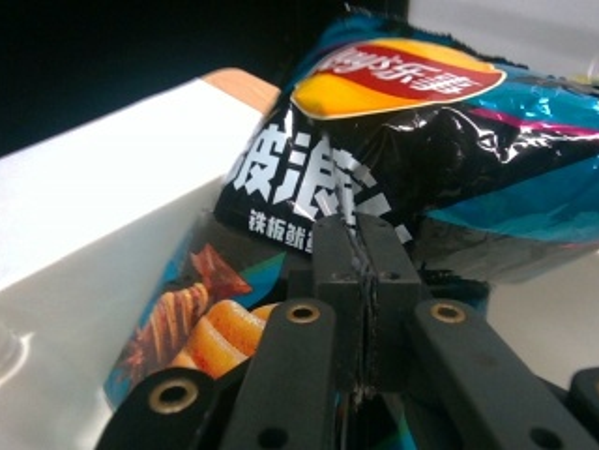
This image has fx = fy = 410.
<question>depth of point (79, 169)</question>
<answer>Maybe 34.1cm.</answer>
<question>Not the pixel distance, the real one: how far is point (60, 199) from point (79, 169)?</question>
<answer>Around 3.8cm.</answer>
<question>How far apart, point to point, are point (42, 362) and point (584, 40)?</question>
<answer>I'd say 147.3cm.</answer>
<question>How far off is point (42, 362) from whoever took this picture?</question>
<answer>It's 16.2cm away.</answer>
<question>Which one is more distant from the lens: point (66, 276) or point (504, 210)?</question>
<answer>That would be point (66, 276).</answer>
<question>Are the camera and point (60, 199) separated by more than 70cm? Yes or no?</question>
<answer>no</answer>
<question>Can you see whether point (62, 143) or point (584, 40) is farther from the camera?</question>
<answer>Point (584, 40), I'd say.</answer>
